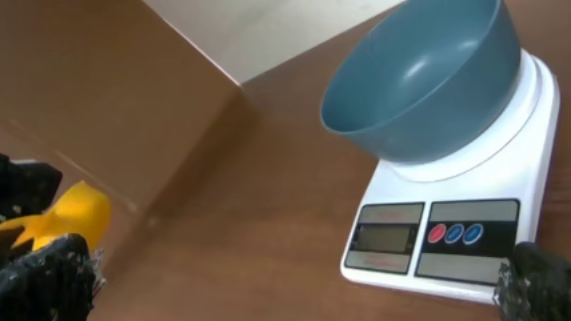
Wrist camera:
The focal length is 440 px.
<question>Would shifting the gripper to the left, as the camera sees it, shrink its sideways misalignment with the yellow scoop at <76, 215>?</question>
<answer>Yes</answer>
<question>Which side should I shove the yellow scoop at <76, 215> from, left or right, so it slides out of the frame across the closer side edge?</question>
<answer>Right</answer>
